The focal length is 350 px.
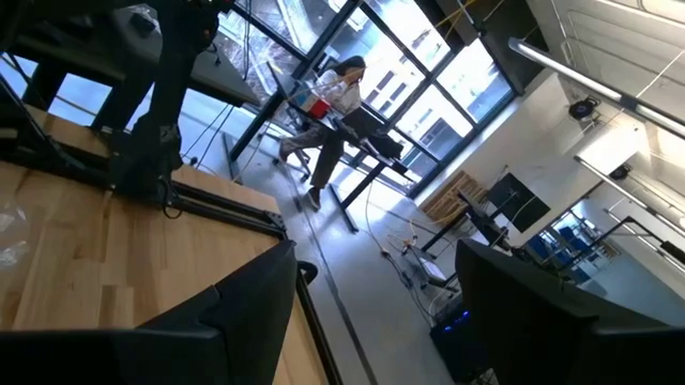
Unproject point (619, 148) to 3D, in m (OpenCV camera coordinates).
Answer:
(3.637, -0.590, 4.616)

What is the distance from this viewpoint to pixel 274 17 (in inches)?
135.54

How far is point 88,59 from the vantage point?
817mm

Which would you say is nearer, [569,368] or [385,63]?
[569,368]

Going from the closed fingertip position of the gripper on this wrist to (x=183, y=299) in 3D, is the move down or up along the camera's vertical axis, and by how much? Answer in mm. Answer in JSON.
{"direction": "down", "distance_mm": 170}

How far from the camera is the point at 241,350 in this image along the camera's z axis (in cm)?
6.4

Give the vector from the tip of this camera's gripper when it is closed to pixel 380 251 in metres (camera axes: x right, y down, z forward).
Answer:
(0.311, 0.608, 3.504)

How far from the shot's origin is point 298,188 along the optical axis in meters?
3.392

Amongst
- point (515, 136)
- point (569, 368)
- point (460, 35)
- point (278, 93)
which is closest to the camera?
point (569, 368)

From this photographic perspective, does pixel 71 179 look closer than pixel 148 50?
Yes

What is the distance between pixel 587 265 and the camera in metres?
4.182

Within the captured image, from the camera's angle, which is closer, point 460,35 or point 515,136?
point 460,35

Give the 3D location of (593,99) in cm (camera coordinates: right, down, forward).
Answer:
(339.7, -128.1, 476.8)

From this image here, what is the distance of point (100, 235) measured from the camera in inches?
22.66

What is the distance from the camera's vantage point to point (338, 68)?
3.195 meters

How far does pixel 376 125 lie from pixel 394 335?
5.820 feet

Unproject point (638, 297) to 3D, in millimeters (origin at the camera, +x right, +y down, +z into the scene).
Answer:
(3277, 1207, 3880)

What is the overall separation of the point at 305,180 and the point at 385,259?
117.4 centimetres

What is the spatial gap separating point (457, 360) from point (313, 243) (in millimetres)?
1500

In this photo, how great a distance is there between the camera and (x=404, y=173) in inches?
130.65

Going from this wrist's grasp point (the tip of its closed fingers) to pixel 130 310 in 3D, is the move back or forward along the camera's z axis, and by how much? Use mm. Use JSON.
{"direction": "forward", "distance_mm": 410}

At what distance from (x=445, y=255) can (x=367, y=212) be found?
45.95 inches

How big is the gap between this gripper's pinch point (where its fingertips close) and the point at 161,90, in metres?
0.608

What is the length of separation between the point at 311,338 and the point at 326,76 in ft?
9.068

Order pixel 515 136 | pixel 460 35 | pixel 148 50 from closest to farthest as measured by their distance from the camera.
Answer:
pixel 148 50, pixel 460 35, pixel 515 136

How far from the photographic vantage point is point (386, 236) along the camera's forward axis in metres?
3.975

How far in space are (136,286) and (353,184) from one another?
3783 mm
